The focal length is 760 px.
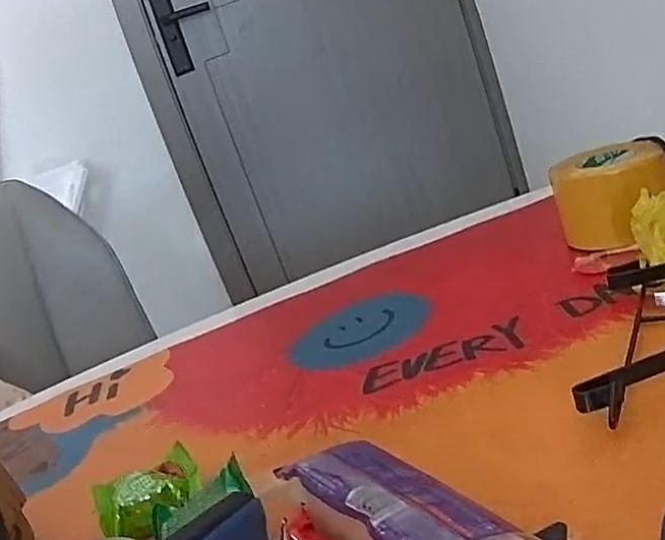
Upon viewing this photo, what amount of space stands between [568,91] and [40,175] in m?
1.347

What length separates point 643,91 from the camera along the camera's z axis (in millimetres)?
1189

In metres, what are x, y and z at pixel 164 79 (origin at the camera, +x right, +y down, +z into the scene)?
(-0.446, -0.492, 1.905)

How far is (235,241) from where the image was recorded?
2055 mm

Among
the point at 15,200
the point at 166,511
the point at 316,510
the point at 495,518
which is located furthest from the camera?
the point at 15,200

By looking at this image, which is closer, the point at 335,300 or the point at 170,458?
the point at 170,458

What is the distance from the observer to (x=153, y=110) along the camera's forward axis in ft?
6.315

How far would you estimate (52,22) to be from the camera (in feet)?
5.969

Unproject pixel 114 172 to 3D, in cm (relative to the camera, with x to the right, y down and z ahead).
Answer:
(-58.4, -26.1, 195.6)

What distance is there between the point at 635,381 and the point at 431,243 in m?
0.296

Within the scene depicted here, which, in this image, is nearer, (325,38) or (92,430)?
(92,430)

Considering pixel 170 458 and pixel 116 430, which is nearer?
pixel 170 458

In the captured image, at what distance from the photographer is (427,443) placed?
34.4 centimetres

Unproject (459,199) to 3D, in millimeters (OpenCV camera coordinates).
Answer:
(351, -198, 2104)

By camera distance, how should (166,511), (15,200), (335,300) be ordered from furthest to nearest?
1. (15,200)
2. (335,300)
3. (166,511)

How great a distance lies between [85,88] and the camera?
1884mm

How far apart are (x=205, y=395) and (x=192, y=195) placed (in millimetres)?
1565

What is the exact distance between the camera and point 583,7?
4.245ft

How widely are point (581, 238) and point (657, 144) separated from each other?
3.20 inches

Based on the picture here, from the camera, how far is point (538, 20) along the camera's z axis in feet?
5.047

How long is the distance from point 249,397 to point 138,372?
14.7cm

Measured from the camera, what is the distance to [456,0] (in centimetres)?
193.2

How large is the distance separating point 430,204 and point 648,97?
95.4 cm
